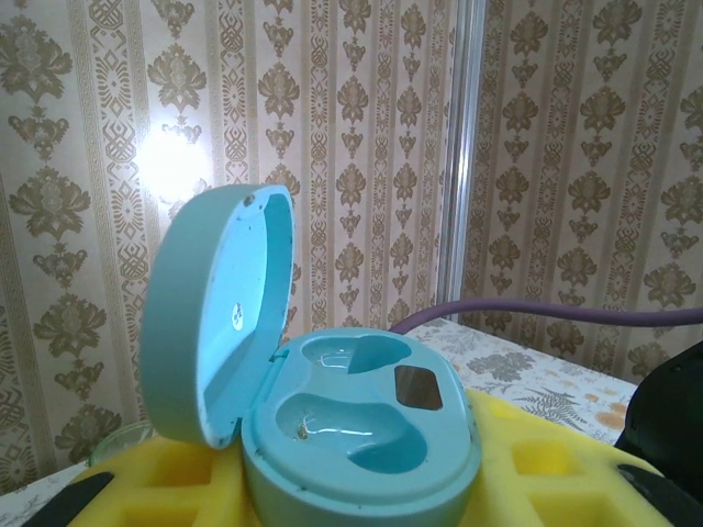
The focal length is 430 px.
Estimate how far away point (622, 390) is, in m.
0.664
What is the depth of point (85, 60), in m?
0.432
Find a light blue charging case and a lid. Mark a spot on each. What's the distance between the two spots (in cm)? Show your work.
Light blue charging case: pixel (353, 417), depth ~ 7.5 cm
Lid: pixel (191, 301), depth ~ 5.1 cm
Gap in the image plane ~ 3.0 cm
Depth gap = 7.5 - 5.1 = 2.4 cm
Total distance = sqrt(gap in the image plane**2 + depth gap**2) = sqrt(3.0**2 + 2.4**2) = 3.8 cm
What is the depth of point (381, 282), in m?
0.831
